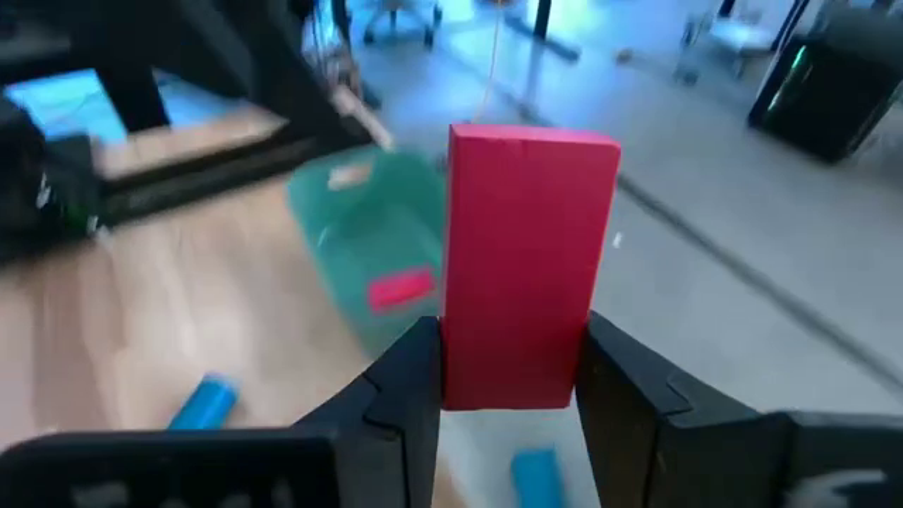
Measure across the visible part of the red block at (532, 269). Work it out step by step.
Real size ≈ 2.9 cm
Edge pixels: (445, 265), (596, 272)
Apparent size = √((596 − 445)² + (272 − 265)²) = 151 px
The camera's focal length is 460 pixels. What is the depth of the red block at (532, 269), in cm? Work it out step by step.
Depth = focal length × real size ÷ apparent size = 460 × 2.9 ÷ 151 = 8.8 cm
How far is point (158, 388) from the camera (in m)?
0.37
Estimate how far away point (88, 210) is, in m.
0.47
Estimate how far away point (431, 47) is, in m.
3.02
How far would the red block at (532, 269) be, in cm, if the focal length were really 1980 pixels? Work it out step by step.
Depth = focal length × real size ÷ apparent size = 1980 × 2.9 ÷ 151 = 38.0 cm
